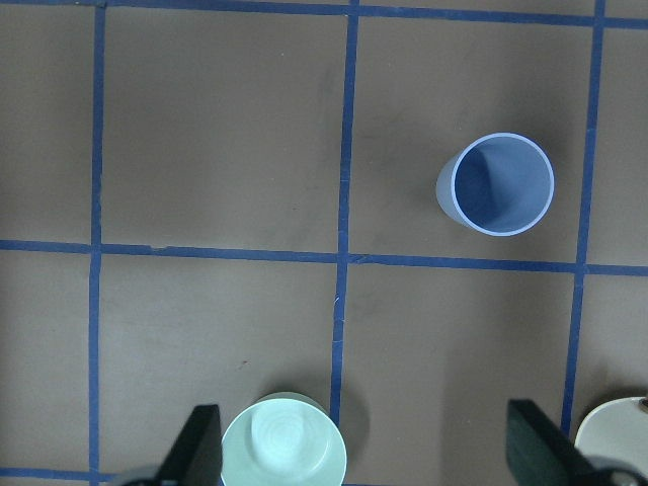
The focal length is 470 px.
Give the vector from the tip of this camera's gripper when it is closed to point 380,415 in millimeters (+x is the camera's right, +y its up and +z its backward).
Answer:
(43, -119, -321)

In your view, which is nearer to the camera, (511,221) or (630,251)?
(511,221)

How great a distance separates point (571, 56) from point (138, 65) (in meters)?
0.418

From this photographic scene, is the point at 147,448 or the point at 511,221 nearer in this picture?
the point at 511,221

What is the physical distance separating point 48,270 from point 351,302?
12.02 inches

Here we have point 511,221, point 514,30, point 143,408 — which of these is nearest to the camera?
point 511,221

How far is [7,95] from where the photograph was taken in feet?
1.497

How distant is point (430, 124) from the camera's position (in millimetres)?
457

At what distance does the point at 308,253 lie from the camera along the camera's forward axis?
0.468 meters

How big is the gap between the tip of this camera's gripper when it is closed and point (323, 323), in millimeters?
314

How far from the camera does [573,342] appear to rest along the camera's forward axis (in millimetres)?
474

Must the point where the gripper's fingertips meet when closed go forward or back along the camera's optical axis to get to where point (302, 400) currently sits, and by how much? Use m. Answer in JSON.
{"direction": "forward", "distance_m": 0.291}

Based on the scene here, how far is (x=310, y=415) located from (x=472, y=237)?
0.794ft

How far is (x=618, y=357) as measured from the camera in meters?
0.475

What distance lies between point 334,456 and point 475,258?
24.0cm

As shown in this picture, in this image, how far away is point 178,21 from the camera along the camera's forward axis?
450 millimetres

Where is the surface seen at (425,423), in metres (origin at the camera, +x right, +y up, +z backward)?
(0.102, -0.185, -0.481)

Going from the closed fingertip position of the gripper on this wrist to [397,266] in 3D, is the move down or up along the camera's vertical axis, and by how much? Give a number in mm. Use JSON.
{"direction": "up", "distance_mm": 34}

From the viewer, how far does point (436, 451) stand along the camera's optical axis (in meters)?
0.484

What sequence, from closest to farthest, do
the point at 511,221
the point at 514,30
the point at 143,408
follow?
the point at 511,221
the point at 514,30
the point at 143,408

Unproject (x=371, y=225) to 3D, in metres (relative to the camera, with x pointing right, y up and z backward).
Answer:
(0.044, 0.018, -0.465)

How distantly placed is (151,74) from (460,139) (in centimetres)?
30.6

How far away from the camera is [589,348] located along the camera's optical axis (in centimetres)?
47.5

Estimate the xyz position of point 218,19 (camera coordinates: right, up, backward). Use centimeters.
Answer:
(-10.3, 21.4, -45.0)

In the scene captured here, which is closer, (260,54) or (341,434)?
(260,54)

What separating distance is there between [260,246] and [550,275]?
0.950 feet

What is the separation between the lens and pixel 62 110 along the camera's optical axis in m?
0.457
